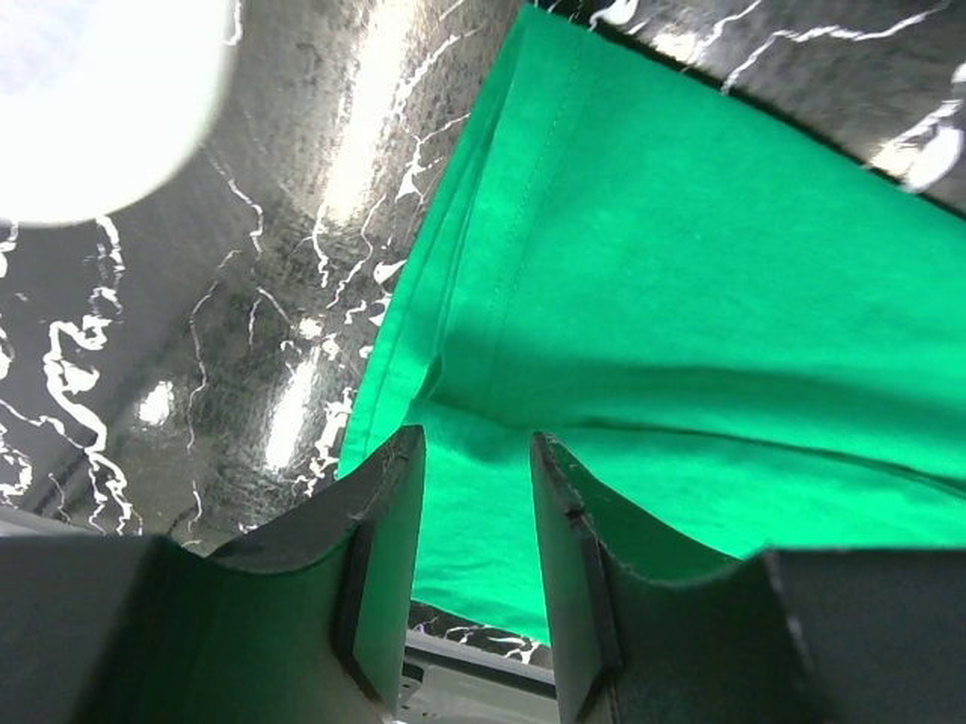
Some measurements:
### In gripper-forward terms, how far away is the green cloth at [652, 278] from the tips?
Roughly 6.3 centimetres.

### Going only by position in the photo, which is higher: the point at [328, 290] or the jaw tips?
The point at [328, 290].

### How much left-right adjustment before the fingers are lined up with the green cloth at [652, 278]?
5.6 centimetres to the right.

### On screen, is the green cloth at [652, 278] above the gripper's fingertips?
Yes.

